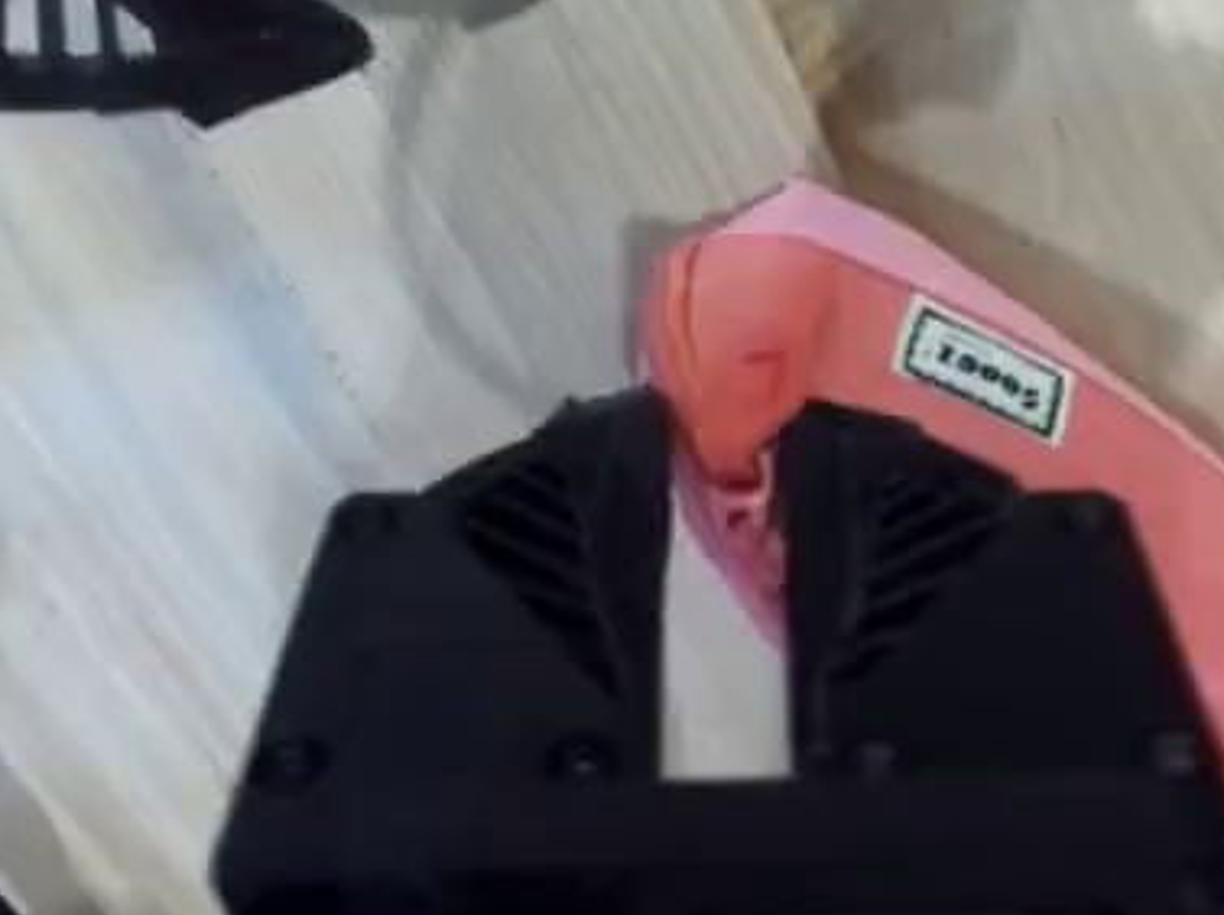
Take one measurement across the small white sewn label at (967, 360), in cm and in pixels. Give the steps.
Physical span ≈ 3.4 cm
Endpoints: (902, 330), (1067, 407)
Apparent span = √((1067 − 902)² + (407 − 330)²) = 182 px
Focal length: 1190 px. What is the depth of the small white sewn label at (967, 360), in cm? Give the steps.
Distance = focal length × physical span / apparent span = 1190 × 3.4 / 182 = 22.2 cm
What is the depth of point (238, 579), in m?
0.337
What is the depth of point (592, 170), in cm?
27.7
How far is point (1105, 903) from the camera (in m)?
0.102
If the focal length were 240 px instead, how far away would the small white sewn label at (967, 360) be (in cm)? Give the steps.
Distance = focal length × physical span / apparent span = 240 × 3.4 / 182 = 4.5 cm
